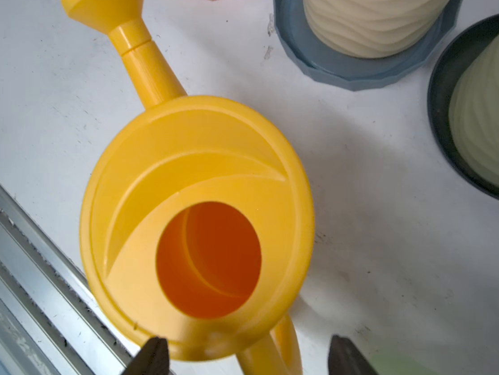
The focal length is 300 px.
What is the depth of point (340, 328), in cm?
20.8
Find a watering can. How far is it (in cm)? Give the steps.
Location: (196, 138)
Edge pixels: (83, 199), (308, 182)
Apparent size = sqrt((308 - 83)**2 + (199 - 182)**2) = 226 px
Actual size ~ 8.5 cm
Distance from the camera = focal length * actual size / apparent size = 300 * 8.5 / 226 = 11.3 cm
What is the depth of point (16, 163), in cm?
27.8
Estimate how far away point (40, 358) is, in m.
0.241
